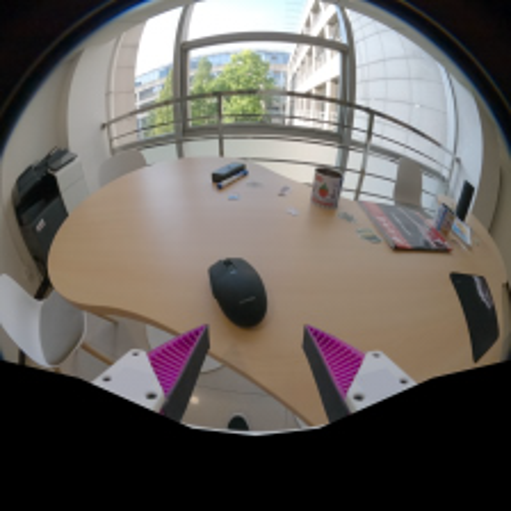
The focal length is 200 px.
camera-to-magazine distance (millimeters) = 418
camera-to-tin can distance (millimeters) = 421
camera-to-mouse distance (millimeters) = 231
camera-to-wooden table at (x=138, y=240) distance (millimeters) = 357
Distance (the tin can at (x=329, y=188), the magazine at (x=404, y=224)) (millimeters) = 241
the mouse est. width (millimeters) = 58
